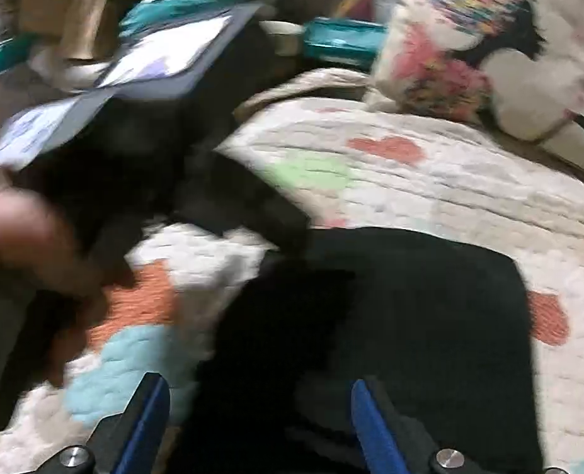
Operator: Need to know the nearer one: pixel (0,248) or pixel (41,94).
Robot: Pixel (0,248) is nearer the lens.
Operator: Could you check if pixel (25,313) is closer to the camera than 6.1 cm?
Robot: No.
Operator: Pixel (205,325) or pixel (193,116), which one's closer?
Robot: pixel (193,116)
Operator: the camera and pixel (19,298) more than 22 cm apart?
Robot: No.
